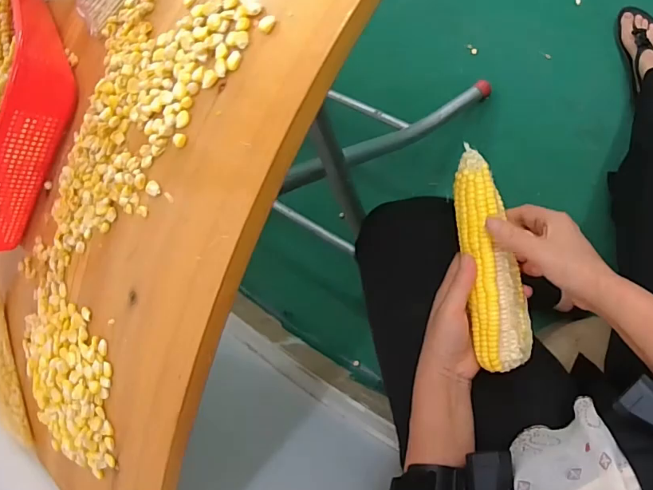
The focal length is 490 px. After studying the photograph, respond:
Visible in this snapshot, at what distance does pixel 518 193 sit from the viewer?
89.6 centimetres

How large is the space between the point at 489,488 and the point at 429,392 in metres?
0.100

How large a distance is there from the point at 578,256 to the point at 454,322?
0.118m

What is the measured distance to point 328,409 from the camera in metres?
0.863

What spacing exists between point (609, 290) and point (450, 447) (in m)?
0.185

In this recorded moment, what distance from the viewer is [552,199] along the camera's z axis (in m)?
0.861

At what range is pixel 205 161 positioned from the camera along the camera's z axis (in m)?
0.306

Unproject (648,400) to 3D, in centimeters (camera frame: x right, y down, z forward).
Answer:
(22.5, 12.0, 28.8)

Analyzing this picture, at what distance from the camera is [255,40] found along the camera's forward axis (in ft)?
0.966

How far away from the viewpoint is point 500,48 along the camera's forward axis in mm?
920

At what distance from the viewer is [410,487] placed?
1.222 ft

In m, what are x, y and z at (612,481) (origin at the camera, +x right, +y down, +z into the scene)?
(0.188, 0.175, 0.276)

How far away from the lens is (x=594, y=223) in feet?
2.739

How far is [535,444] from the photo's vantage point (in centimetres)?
36.3

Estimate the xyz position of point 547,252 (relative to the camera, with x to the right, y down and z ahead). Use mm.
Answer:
(172, 6, 358)
